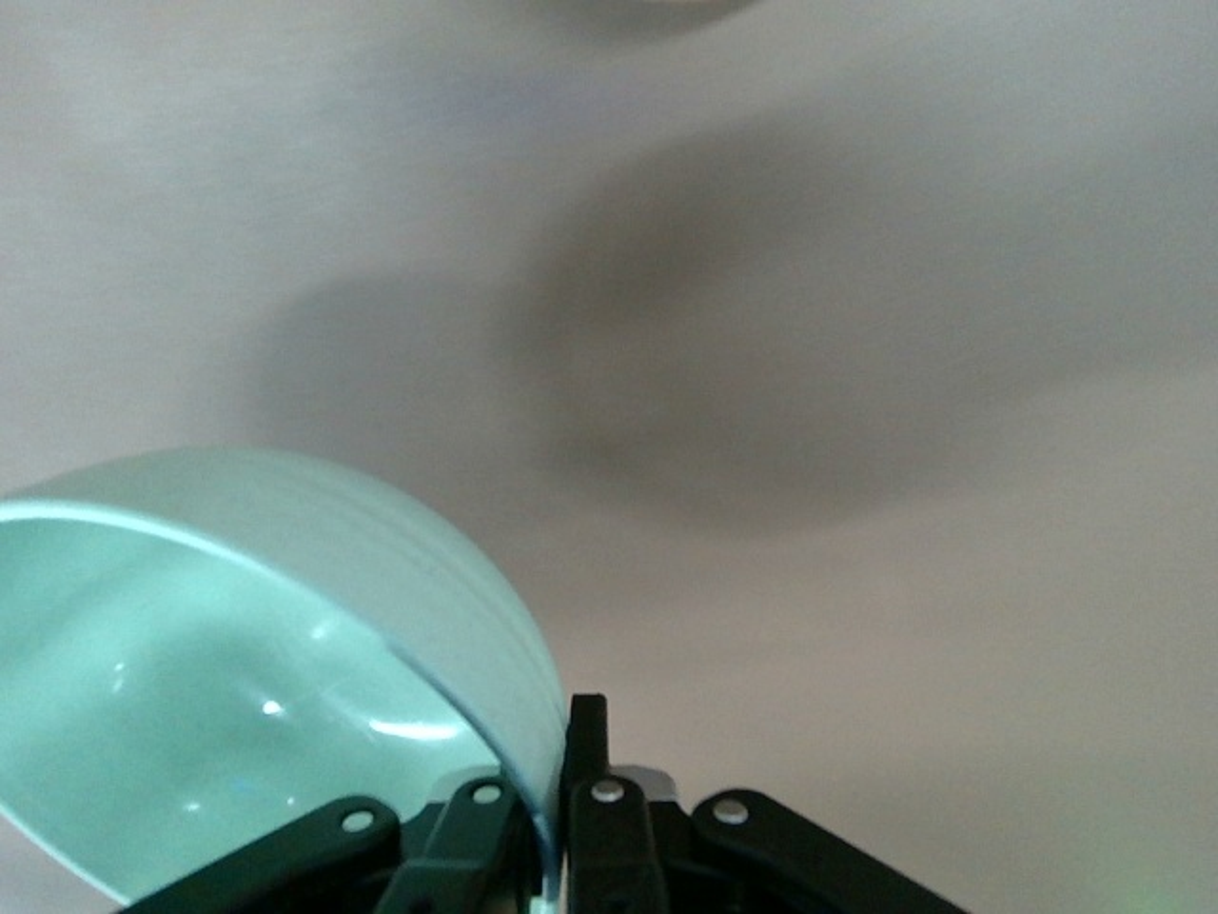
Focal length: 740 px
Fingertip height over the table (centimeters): 11.9
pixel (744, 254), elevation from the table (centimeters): 0.0
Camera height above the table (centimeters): 21.6
